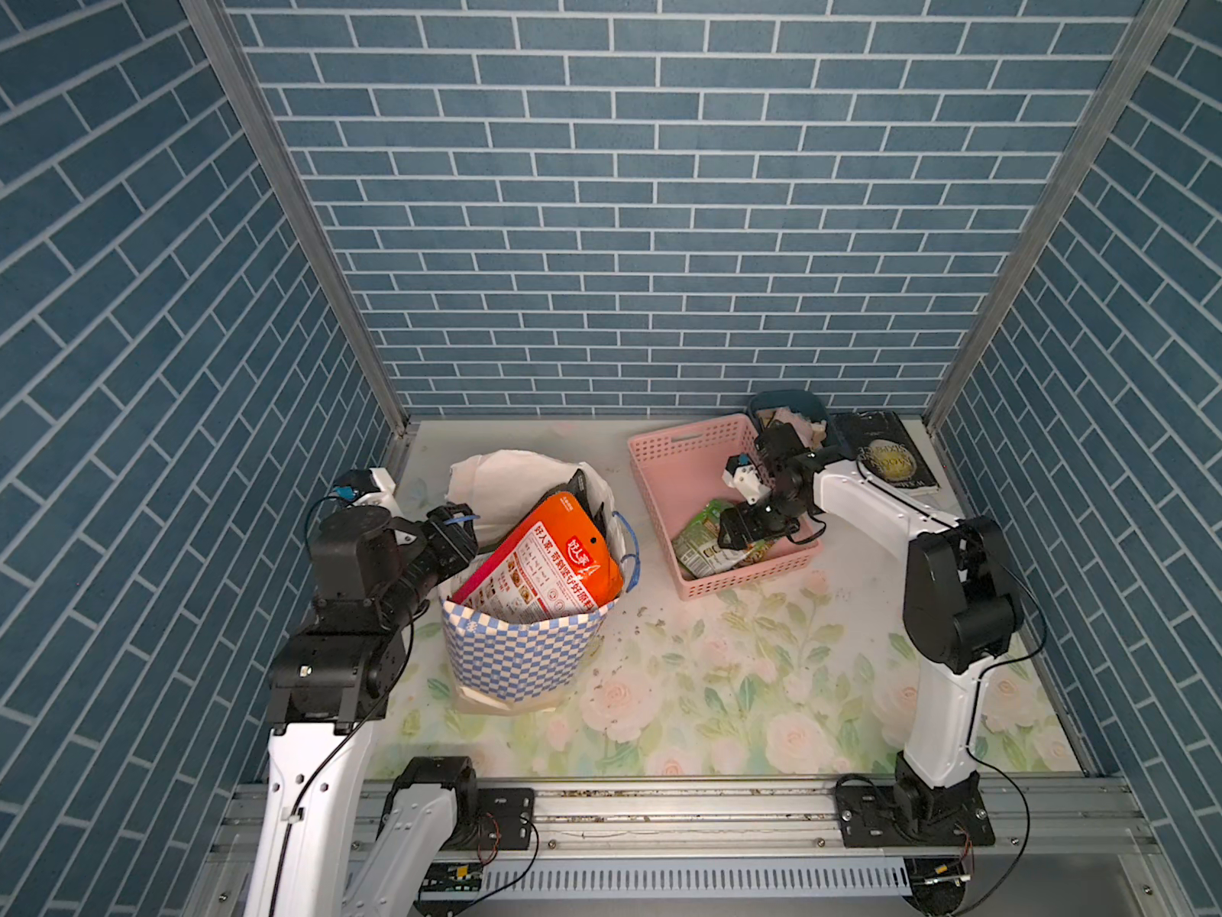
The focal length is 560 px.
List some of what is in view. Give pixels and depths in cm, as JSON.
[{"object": "dark teal storage bin", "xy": [803, 400], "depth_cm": 120.3}]
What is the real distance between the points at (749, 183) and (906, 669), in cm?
81.2
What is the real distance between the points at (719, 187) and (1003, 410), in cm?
66.3
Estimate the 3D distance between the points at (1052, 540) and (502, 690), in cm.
88.3
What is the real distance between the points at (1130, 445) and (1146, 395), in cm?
6.9
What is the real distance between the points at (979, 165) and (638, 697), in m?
0.97
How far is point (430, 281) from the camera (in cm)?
101.7
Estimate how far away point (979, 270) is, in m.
1.01
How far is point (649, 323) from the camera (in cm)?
109.0
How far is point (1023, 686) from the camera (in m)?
0.88
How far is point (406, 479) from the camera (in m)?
1.13
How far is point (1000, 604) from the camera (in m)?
0.54
